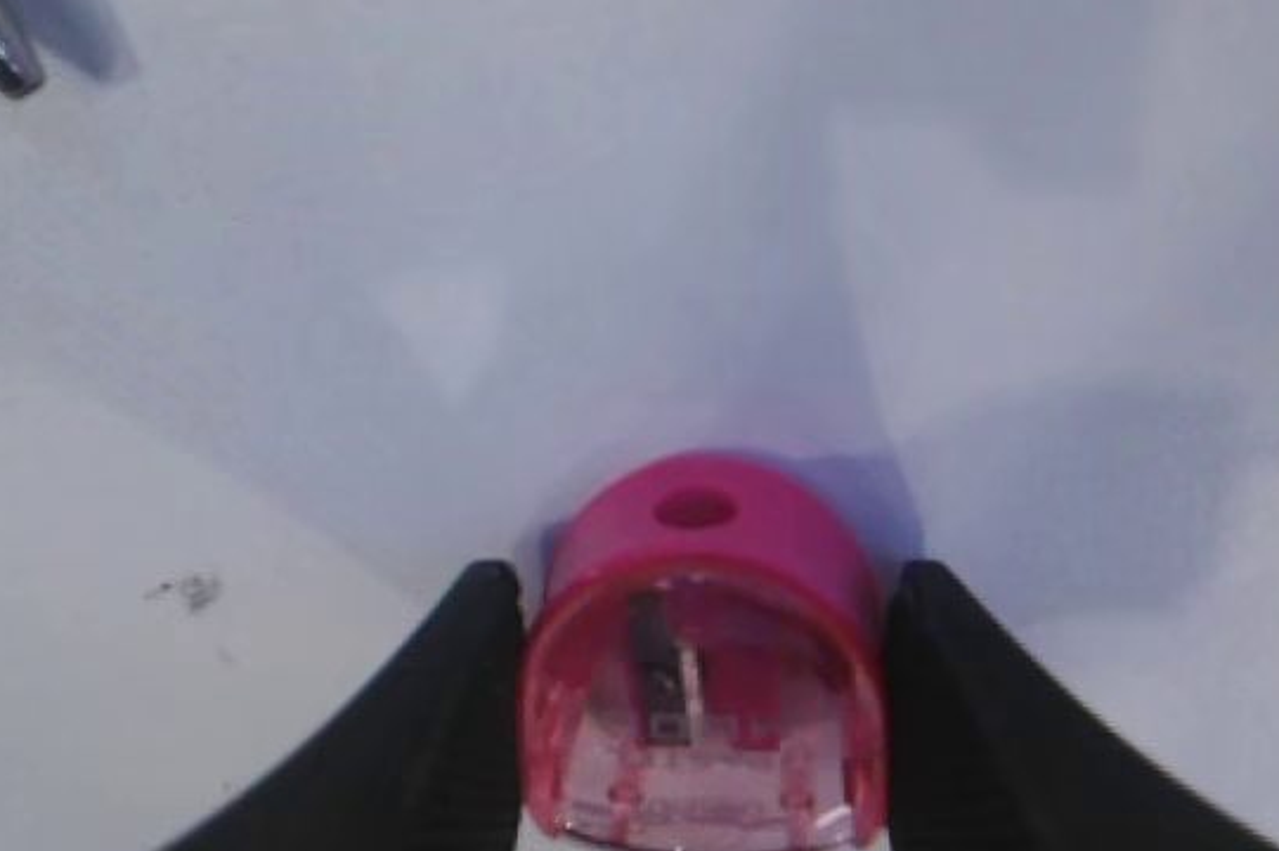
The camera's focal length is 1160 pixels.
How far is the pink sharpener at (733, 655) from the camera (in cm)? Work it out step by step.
True size ≈ 3.2 cm
Edges: (528, 655), (875, 655)
Size in the image = 875 - 528 = 347 px
Depth = focal length * true size / size in the image = 1160 * 3.2 / 347 = 10.7 cm
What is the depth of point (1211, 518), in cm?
11.6
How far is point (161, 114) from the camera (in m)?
0.108
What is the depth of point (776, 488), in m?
0.115
